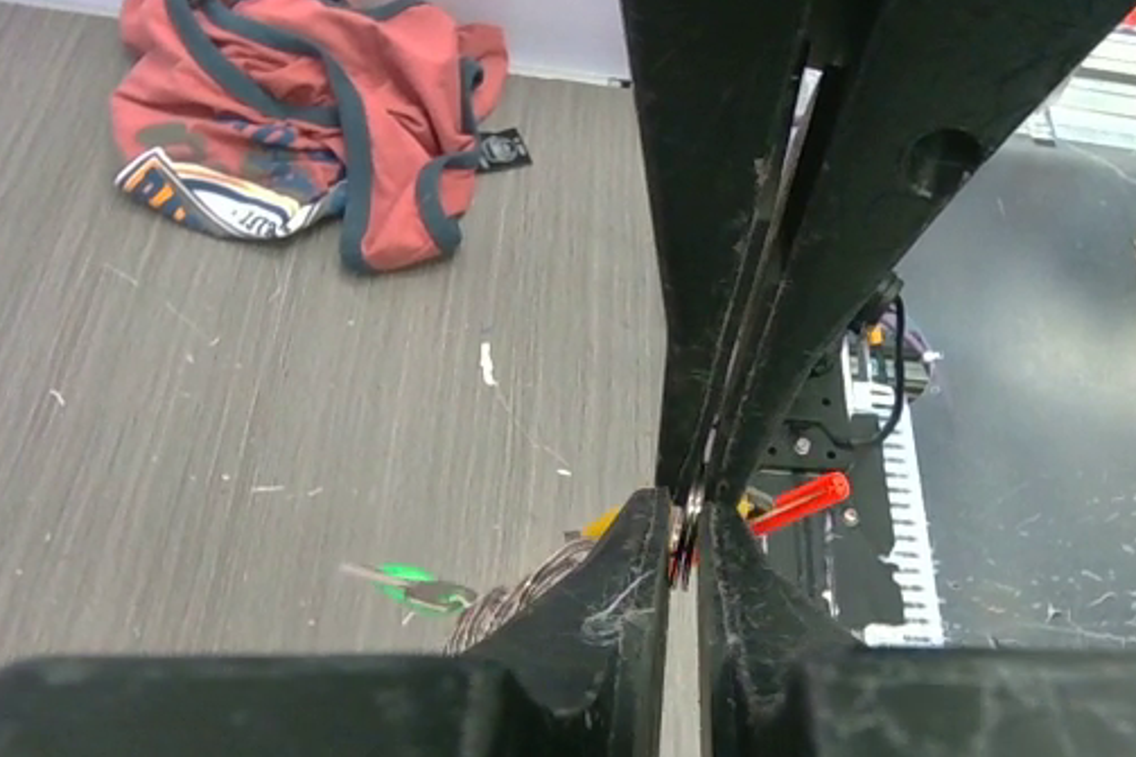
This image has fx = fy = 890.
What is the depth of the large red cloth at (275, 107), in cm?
58.0
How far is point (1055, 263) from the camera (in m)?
0.711
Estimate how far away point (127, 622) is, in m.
0.459
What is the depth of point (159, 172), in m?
0.569
